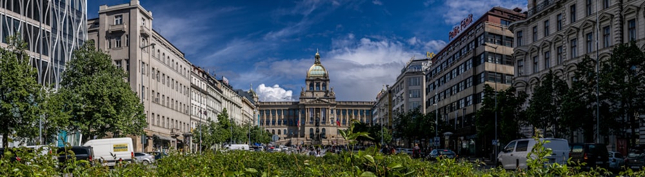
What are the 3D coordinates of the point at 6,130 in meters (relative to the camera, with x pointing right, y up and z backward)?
(-17.21, -2.27, -32.78)

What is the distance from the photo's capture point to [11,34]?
154 feet

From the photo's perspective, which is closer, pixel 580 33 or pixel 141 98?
pixel 580 33

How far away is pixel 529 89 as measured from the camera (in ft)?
190

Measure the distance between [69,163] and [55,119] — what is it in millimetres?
30855

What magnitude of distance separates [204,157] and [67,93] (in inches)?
1195

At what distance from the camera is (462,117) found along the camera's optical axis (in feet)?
258

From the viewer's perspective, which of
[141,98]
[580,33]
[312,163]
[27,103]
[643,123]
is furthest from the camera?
[141,98]

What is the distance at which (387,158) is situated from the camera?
1163 cm

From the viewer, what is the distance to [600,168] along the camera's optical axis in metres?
6.86

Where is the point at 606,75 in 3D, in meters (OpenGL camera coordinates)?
(17.44, 0.81, -36.91)

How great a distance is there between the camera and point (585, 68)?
134ft

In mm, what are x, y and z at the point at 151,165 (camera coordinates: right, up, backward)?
(-3041, -1369, -10680)

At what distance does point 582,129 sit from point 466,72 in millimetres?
33867

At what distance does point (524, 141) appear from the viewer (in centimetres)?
2766

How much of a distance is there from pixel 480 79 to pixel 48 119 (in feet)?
164

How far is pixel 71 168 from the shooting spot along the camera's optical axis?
764 cm

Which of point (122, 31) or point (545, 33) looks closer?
point (545, 33)

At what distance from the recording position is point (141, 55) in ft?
226

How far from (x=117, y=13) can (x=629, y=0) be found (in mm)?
53946

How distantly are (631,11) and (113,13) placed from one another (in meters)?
54.6

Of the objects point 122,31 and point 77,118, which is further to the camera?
point 122,31

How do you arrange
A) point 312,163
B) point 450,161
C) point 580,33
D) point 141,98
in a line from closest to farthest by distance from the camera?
point 312,163, point 450,161, point 580,33, point 141,98
